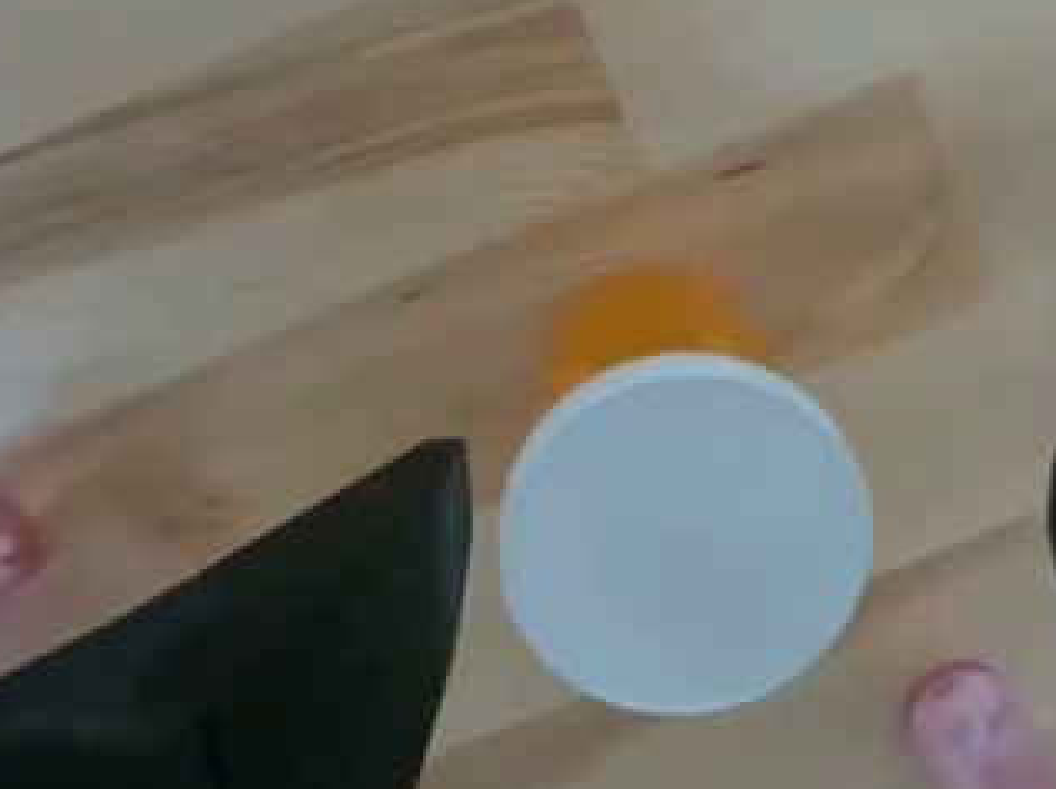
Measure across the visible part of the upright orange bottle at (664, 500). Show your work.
Actual size ~ 4.2 cm
Endpoints: (513, 620), (803, 391)
Size in the image = sqrt((803 - 513)**2 + (620 - 391)**2) = 370 px
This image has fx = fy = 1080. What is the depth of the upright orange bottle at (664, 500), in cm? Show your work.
Depth = focal length * actual size / size in the image = 1080 * 4.2 / 370 = 12.3 cm
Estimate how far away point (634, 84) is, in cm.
17.3
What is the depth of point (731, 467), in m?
0.123
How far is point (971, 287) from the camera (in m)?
0.188
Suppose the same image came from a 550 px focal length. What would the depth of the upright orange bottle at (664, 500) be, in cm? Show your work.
Depth = focal length * actual size / size in the image = 550 * 4.2 / 370 = 6.2 cm
